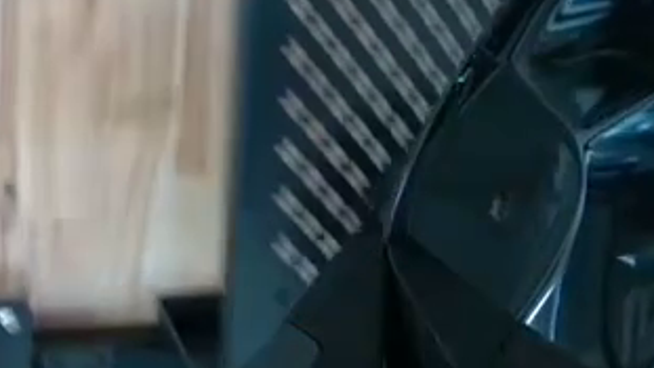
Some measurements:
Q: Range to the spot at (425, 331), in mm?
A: 77 mm
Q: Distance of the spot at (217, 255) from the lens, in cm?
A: 38.6 cm
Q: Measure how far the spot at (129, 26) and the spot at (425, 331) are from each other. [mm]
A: 301 mm
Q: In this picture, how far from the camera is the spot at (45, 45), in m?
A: 0.326 m
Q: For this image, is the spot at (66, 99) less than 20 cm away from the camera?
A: No
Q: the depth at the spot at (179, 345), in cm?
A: 35.9 cm
